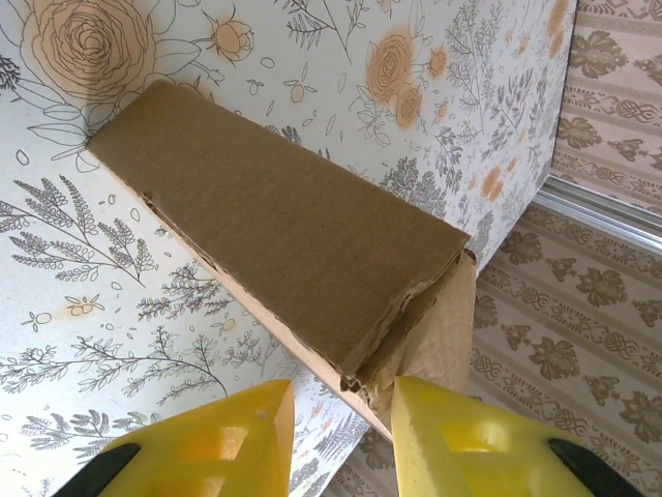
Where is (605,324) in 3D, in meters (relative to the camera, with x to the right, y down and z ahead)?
(0.421, 0.117, 0.619)

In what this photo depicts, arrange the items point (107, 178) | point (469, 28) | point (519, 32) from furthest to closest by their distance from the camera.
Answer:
point (519, 32) > point (469, 28) > point (107, 178)

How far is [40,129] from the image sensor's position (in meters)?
0.138

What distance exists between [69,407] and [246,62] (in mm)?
191

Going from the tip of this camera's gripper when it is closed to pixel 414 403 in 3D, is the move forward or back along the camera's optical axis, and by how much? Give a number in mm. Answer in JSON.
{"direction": "back", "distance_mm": 18}

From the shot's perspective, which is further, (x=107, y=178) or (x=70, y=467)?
(x=70, y=467)

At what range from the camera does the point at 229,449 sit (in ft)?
0.242

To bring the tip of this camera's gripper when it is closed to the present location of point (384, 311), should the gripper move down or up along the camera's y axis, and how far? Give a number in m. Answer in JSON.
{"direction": "up", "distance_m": 0.022}

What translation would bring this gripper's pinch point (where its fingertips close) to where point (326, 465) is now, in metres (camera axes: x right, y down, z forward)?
(-0.013, 0.269, 0.468)

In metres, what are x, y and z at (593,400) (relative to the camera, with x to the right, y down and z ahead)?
(0.377, 0.220, 0.581)

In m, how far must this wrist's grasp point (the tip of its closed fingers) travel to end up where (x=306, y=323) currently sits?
0.022

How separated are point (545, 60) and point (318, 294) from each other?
47.2 centimetres

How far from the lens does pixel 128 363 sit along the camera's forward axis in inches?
8.53

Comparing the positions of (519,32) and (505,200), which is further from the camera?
(505,200)

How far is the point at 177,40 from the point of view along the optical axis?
6.16 inches

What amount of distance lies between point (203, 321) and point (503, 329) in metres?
0.564

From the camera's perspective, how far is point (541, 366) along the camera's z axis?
625 millimetres

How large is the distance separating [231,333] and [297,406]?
167 mm

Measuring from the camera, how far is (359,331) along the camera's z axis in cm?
8.2

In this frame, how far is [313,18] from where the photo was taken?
0.646ft

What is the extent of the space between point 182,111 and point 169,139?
13 millimetres

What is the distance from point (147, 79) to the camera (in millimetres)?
156

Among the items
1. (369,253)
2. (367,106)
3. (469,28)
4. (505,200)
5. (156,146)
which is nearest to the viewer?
(369,253)

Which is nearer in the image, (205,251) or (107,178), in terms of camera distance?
(205,251)

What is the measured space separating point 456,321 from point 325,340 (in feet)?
0.127

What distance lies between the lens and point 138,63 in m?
0.150

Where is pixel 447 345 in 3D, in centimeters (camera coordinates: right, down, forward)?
(2.9, 2.5, 10.4)
